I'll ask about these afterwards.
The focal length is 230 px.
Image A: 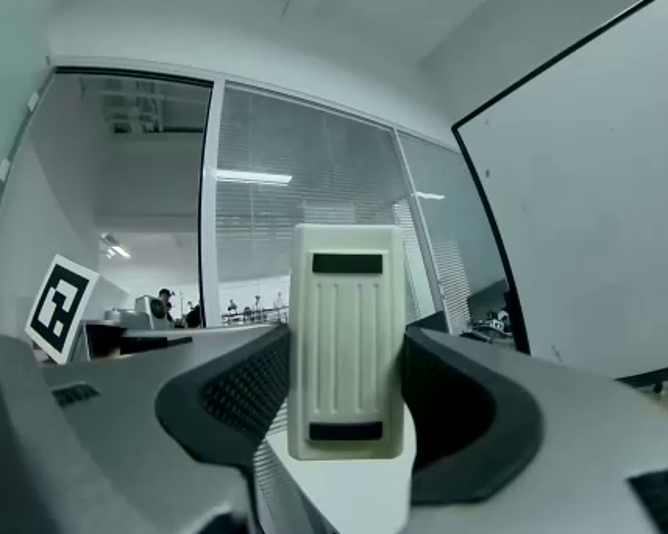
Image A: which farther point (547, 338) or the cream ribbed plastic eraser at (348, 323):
point (547, 338)
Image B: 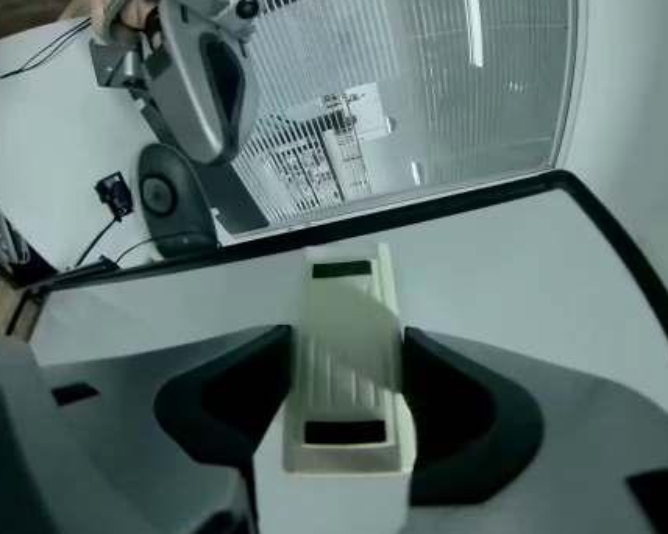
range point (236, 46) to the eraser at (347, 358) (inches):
8.4
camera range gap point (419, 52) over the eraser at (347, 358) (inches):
16.3
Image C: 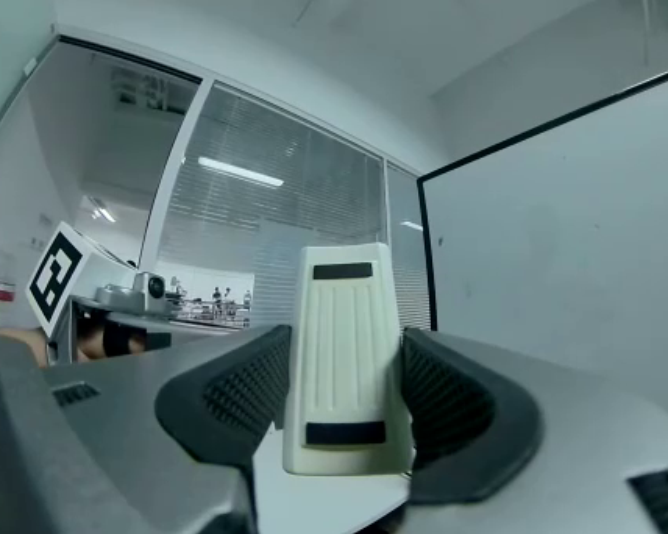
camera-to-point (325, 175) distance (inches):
52.7
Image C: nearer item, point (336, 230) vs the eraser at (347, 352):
eraser at (347, 352)
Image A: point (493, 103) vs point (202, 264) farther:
point (202, 264)
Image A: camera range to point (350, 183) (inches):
51.3
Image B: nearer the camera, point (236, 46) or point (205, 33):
point (205, 33)
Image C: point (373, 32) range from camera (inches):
59.6
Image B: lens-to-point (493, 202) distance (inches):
6.0
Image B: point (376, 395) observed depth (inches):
3.6
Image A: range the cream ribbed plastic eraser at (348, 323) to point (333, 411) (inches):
1.5
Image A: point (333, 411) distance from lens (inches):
3.8
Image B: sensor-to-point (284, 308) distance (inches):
6.6
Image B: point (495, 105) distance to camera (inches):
24.5
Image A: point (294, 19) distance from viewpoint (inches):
51.6
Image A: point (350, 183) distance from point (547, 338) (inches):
45.9
